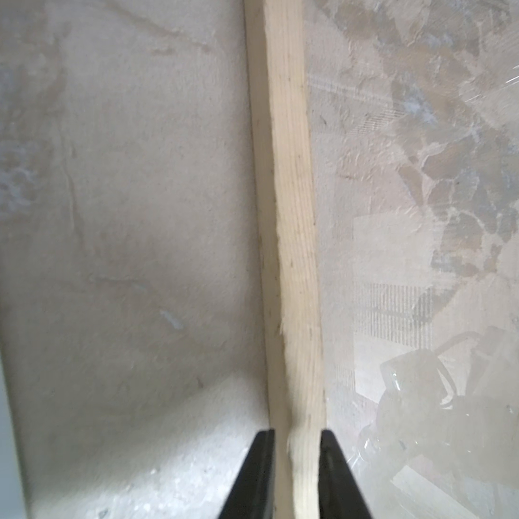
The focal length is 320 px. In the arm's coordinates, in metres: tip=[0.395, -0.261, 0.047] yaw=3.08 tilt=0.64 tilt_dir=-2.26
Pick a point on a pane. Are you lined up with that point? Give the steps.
Pane: pixel (479, 109)
Going straight down, the gripper lands at: (281, 435)
Error right in the image: about 0.118 m
Error up in the image: about 0.132 m
Image right, in the arm's axes = (cos(yaw), sin(yaw)) = (cos(3.08), sin(3.08)) = (-0.998, 0.062)
Image up, in the arm's axes = (-sin(yaw), cos(yaw)) = (-0.062, -0.998)
Move = error right * image right + error up * image up = 0.118 * (-0.998, 0.062) + 0.132 * (-0.062, -0.998) = (-0.126, -0.124) m
New position = tip + move = (0.395, -0.261) + (-0.126, -0.124) = (0.269, -0.385) m
Distance to move = sqrt((-0.126)^2 + (-0.124)^2) = 0.177 m
Lined up (within 0.02 m)? 0.177 >= 0.02, so no
